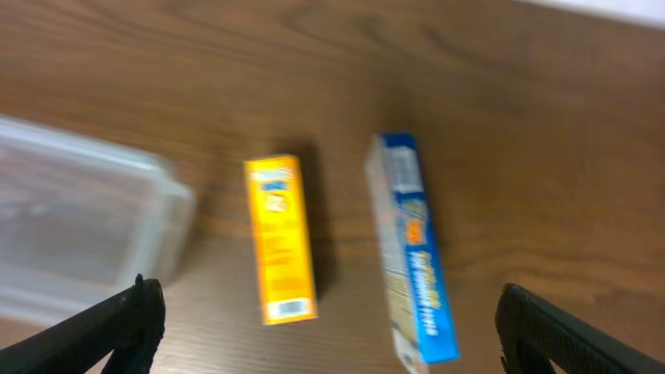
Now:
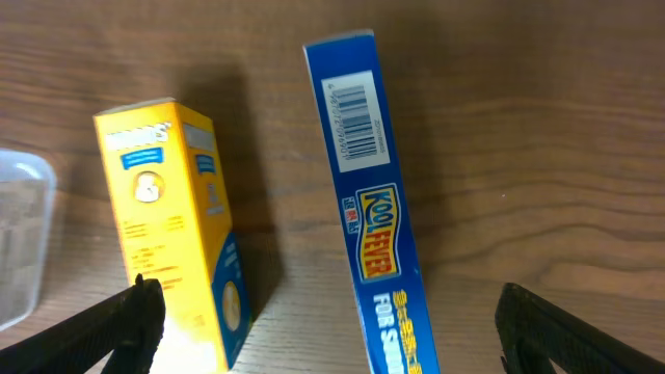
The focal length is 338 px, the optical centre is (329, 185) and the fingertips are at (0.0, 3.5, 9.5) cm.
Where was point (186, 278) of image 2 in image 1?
[297, 257]
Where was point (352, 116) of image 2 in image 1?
[401, 167]
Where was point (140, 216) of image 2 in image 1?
[270, 219]
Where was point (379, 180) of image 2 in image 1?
[415, 197]
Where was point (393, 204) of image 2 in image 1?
[424, 210]
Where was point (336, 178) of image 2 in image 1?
[393, 195]
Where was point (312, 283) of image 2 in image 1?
[355, 278]
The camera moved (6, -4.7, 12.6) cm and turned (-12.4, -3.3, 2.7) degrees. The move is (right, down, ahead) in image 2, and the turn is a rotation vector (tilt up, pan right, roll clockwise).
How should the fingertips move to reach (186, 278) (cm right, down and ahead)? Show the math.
In image 1: (297, 257)
Lens distortion: small
With the camera's turn undone = (297, 257) rotated by (12.4, 3.3, -2.7) degrees = (319, 184)
Disparity in x = 319 - 186 = 133 px
Pixels from centre = 319 - 329 = -10 px
Depth = (focal length * move right - pixels from centre * move ahead) / disparity = (338 * 6 - (-10) * 12.6) / 133 = (2028 - (-126)) / 133 = 2154 / 133 = 16.2 cm
Right of the camera = (x - centre x) * depth / focal length = (186 - 329) * 16.2 / 338 = -6.9 cm
Down from the camera = (y - centre y) * depth / focal length = (278 - 185) * 16.2 / 338 = 4.5 cm
From the fingertips = (right, down, depth) - fingertips = (-6.9, 4.5, 16.2) - (0.0, 3.5, 9.5) = (-6.9, 1.0, 6.7) cm
Is that point where the fingertips would close? no
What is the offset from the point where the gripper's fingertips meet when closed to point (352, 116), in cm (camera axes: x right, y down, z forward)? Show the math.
In image 1: (401, 167)
Lens distortion: small
With the camera's turn undone = (401, 167) rotated by (12.4, 3.3, -2.7) degrees = (422, 87)
Disparity in x = 422 - 352 = 70 px
Pixels from centre = 422 - 329 = 93 px
Depth = (focal length * move right - pixels from centre * move ahead) / disparity = (338 * 6 - 93 * 12.6) / 70 = (2028 - 1171.8) / 70 = 856.2 / 70 = 12.2 cm
Right of the camera = (x - centre x) * depth / focal length = (352 - 329) * 12.2 / 338 = 0.8 cm
Down from the camera = (y - centre y) * depth / focal length = (116 - 185) * 12.2 / 338 = -2.5 cm
From the fingertips = (right, down, depth) - fingertips = (0.8, -2.5, 12.2) - (0.0, 3.5, 9.5) = (0.8, -6.0, 2.7) cm
Is that point where the fingertips would close? no
